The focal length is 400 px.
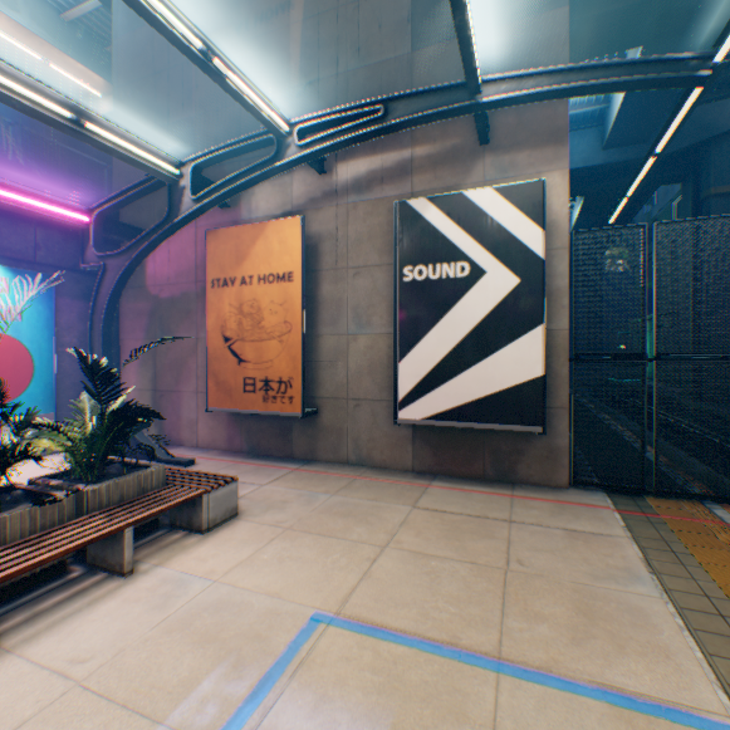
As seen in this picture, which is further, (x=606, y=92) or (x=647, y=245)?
(x=647, y=245)

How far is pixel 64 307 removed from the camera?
10414mm

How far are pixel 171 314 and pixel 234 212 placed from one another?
3380 millimetres

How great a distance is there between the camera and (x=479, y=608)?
407 centimetres

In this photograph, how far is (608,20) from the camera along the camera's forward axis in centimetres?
1190

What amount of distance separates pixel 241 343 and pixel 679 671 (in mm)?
8564

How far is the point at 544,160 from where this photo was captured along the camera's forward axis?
25.2 feet

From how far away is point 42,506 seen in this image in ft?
14.3

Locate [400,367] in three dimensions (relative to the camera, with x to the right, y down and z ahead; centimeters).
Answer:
(68, 4, 794)

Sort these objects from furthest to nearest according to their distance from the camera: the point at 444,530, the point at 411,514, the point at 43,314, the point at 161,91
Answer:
the point at 161,91 → the point at 43,314 → the point at 411,514 → the point at 444,530

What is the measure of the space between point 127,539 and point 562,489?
7115mm

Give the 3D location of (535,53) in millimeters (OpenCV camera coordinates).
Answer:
(3273, -5993, 7697)

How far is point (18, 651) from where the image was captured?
3.40 metres

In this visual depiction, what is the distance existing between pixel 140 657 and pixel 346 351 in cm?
670

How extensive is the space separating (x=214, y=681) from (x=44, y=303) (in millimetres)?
10387

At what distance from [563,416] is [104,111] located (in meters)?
21.5

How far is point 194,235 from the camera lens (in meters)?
10.8

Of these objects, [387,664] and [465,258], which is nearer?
[387,664]

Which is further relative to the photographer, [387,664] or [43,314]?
[43,314]

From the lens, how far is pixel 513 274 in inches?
281

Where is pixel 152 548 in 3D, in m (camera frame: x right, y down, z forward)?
(-2.78, 2.39, 5.23)

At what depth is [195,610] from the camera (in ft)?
13.1

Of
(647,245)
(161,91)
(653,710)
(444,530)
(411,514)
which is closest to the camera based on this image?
(653,710)
